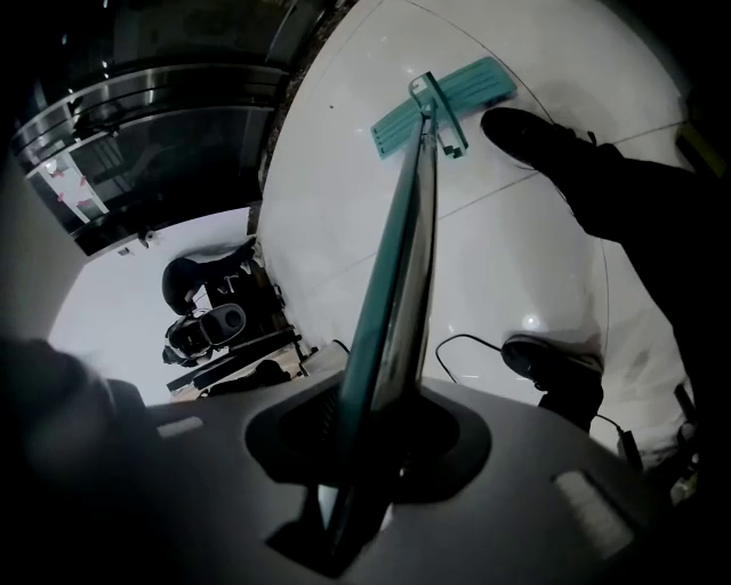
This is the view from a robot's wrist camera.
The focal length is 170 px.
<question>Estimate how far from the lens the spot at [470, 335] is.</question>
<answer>~48.3 cm.</answer>
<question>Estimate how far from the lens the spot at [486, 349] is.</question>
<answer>~45.9 cm.</answer>
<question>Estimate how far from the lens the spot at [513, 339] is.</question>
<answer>~38.5 cm.</answer>
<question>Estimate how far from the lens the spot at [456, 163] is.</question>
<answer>~33.9 cm.</answer>
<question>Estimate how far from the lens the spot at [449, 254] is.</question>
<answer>~44.5 cm.</answer>
